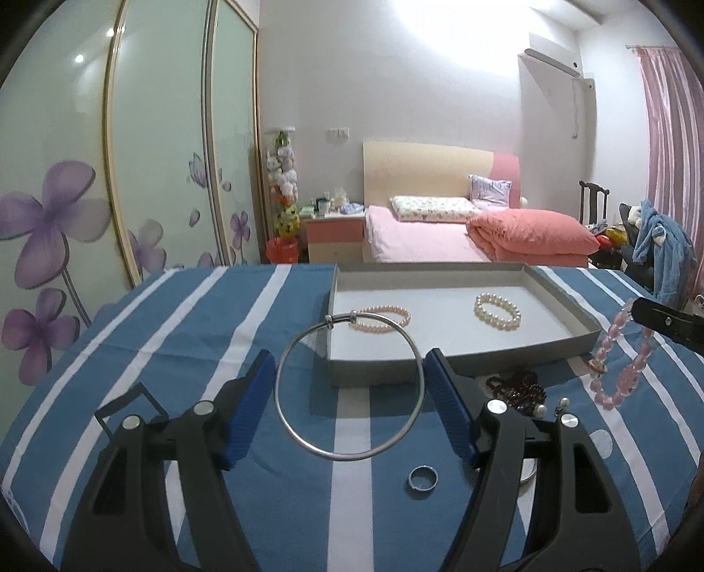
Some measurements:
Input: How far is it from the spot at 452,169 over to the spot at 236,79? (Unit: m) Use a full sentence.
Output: The spot at 236,79 lies at a distance from the spot at 452,169 of about 1.90 meters.
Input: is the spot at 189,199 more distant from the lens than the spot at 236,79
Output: No
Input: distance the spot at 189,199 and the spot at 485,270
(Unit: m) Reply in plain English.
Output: Straight-line distance, the spot at 189,199 to the spot at 485,270: 1.35 meters.
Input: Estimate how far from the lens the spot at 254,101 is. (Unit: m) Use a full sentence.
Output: The distance between the camera and the spot at 254,101 comes out to 1.77 meters.
